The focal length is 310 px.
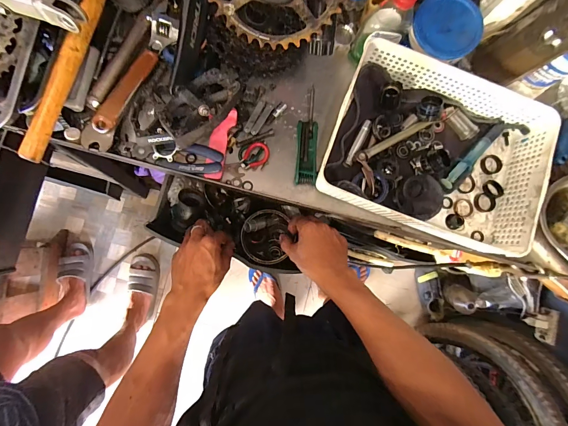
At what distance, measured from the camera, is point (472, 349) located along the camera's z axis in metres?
1.028

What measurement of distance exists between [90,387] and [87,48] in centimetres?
63.4

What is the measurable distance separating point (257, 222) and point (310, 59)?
1.012ft

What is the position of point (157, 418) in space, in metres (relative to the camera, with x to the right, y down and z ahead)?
(-0.150, 0.242, 0.365)

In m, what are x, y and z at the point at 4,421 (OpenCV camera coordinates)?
(-0.397, 0.296, 0.438)

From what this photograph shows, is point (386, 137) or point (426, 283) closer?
point (386, 137)

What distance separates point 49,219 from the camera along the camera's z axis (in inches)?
49.72

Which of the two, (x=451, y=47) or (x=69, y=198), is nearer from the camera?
(x=451, y=47)

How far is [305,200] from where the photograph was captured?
514mm

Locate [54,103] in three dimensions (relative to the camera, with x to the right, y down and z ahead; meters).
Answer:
(-0.330, -0.157, 0.445)

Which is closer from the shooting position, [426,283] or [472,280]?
[472,280]

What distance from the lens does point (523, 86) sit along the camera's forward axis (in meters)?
0.568

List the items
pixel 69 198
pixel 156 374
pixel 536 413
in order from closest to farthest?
pixel 156 374
pixel 536 413
pixel 69 198

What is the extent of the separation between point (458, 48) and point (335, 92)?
0.193 m

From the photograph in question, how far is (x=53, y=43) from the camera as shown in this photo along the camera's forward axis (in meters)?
0.451

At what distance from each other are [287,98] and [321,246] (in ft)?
0.865

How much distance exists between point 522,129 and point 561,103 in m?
0.121

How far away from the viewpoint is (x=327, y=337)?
518 mm

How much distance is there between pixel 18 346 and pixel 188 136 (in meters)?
0.785

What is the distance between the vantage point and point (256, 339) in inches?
20.62

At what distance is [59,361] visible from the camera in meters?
0.685

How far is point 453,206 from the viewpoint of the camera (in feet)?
1.746

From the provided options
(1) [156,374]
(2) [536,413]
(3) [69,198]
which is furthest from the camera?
(3) [69,198]
